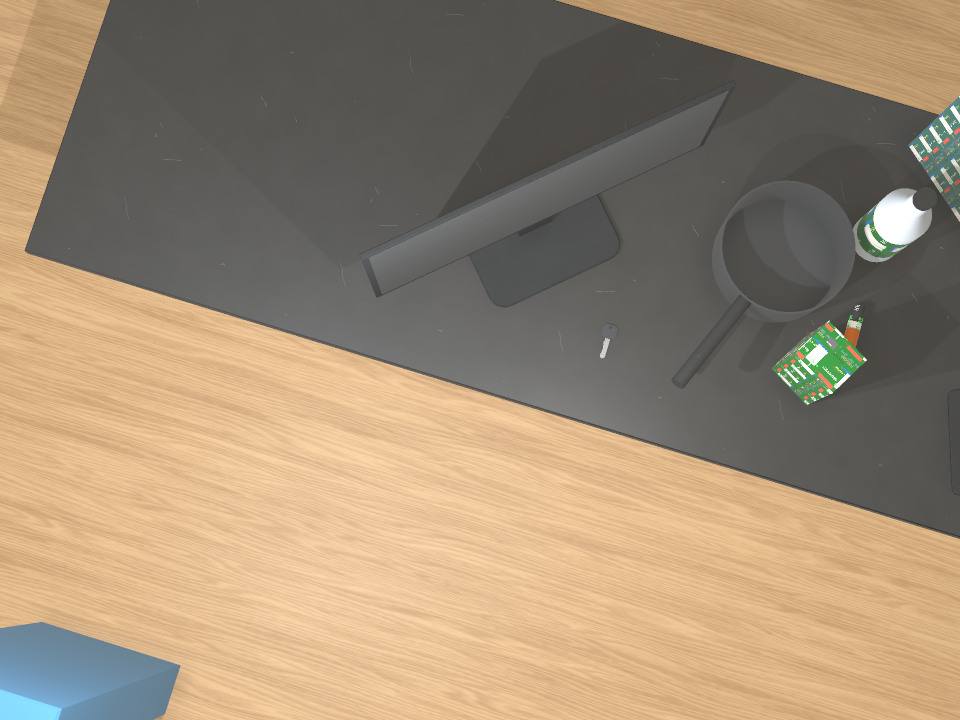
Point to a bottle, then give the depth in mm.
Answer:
[894, 223], 2455 mm

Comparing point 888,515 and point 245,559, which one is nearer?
point 888,515

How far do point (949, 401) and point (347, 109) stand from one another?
3.372ft

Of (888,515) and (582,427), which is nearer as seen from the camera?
(888,515)

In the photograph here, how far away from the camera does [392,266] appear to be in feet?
7.70

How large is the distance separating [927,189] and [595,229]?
524 mm

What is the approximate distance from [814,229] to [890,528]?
908 millimetres

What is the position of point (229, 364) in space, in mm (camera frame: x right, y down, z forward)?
(-490, 9, 3380)

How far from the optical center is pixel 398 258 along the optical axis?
7.583 ft

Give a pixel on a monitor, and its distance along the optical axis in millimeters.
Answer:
(533, 207), 2408 millimeters

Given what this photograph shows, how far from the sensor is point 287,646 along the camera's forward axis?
10.889 feet

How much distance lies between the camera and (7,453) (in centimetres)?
336.0

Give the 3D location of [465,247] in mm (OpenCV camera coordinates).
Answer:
(-21, -161, 2465)

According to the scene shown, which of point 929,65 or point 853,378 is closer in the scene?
point 853,378

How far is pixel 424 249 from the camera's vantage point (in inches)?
91.93

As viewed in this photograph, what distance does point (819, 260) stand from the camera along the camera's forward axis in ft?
8.71

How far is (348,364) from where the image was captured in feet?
11.09

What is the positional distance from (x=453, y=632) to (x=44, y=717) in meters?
1.11

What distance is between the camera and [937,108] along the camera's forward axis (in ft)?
11.29
